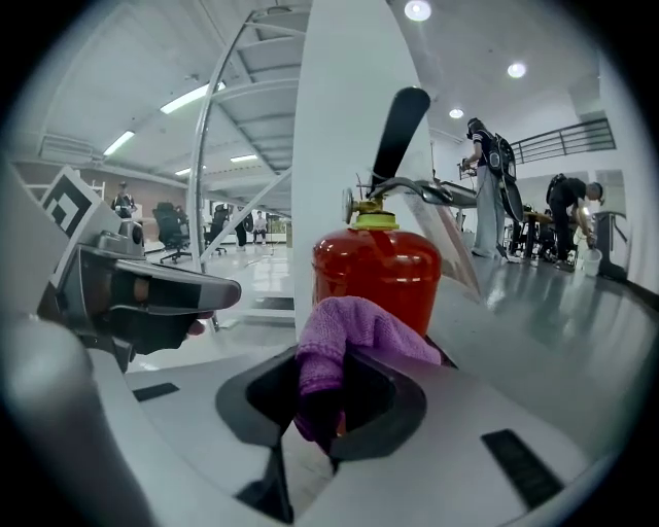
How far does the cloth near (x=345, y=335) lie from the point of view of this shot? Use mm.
92

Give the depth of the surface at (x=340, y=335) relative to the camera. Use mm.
89

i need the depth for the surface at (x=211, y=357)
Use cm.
41.0

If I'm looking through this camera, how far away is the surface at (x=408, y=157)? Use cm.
22.5

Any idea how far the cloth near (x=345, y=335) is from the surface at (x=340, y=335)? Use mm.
4

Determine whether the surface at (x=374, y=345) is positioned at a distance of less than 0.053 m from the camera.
nope

